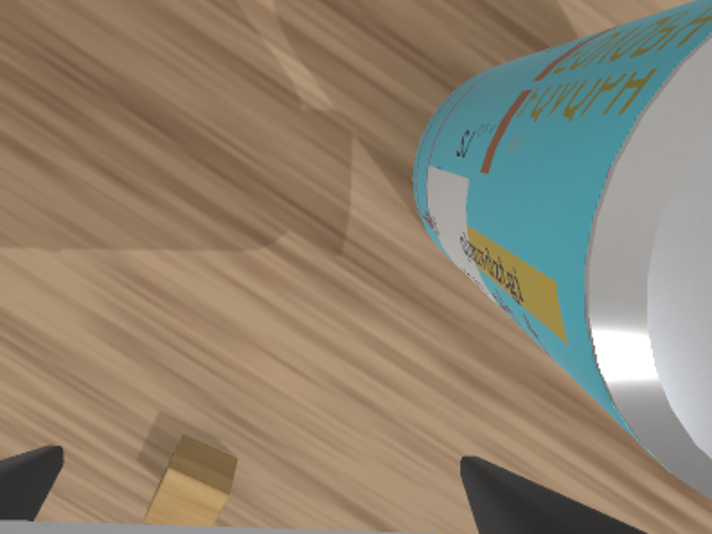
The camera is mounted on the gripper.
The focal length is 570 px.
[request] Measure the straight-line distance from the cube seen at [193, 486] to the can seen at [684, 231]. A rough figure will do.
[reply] The distance is about 16 cm.
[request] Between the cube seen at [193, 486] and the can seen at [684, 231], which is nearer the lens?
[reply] The can is the nearer one.
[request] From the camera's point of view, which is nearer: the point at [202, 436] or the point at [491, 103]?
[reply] The point at [491, 103] is closer.
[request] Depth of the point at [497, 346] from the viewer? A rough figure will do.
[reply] Roughly 20 cm.
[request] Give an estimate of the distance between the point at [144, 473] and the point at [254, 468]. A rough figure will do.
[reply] About 4 cm, straight-line.
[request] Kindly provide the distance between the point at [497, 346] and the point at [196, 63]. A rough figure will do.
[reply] About 13 cm, straight-line.
